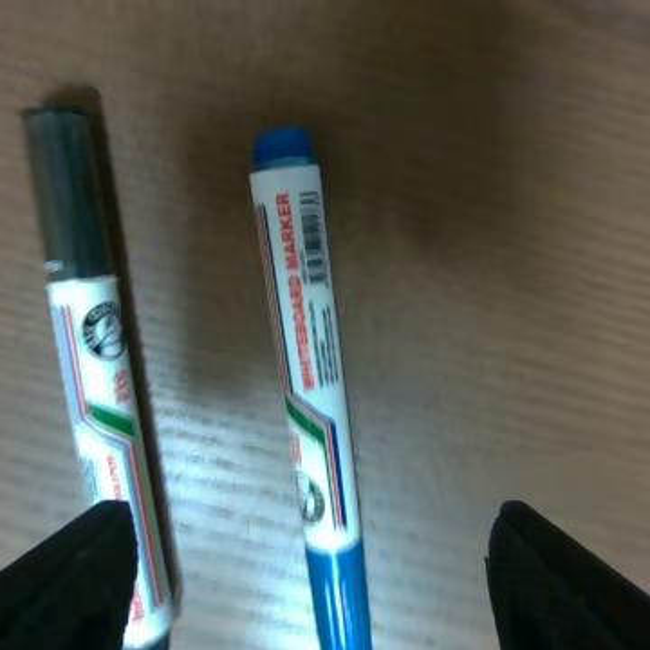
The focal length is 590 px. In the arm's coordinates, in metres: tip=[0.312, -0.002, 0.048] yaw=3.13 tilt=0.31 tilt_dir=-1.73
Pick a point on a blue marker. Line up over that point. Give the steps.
Blue marker: at (307, 362)
Going straight down, the gripper lands at: (295, 440)
Offset right in the picture ~ 0.003 m
Offset up in the picture ~ 0.019 m
Picture right, in the arm's axes = (cos(yaw), sin(yaw)) = (cos(3.13), sin(3.13)) = (-1.000, 0.012)
Picture up, in the arm's axes = (-sin(yaw), cos(yaw)) = (-0.012, -1.000)
Move = offset right * picture right + offset up * picture up = 0.003 * (-1.000, 0.012) + 0.019 * (-0.012, -1.000) = (-0.003, -0.019) m
Goal = tip + move = (0.312, -0.002) + (-0.003, -0.019) = (0.309, -0.021) m
Length of the move = sqrt((-0.003)**2 + (-0.019)**2) = 0.019 m
Lined up before moving (within 0.02 m)? 0.019 < 0.02, so yes
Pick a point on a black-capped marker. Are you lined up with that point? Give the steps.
Black-capped marker: at (94, 378)
Going straight down, the gripper lands at: (295, 440)
Offset right in the picture ~ -0.046 m
Offset up in the picture ~ 0.014 m
Picture right, in the arm's axes = (cos(yaw), sin(yaw)) = (cos(3.13), sin(3.13)) = (-1.000, 0.012)
Picture up, in the arm's axes = (-sin(yaw), cos(yaw)) = (-0.012, -1.000)
Move = offset right * picture right + offset up * picture up = -0.046 * (-1.000, 0.012) + 0.014 * (-0.012, -1.000) = (0.046, -0.015) m
Goal = tip + move = (0.312, -0.002) + (0.046, -0.015) = (0.358, -0.017) m
Length of the move = sqrt(0.046**2 + (-0.015)**2) = 0.048 m
Lined up (within 0.02 m)? 0.048 >= 0.02, so no
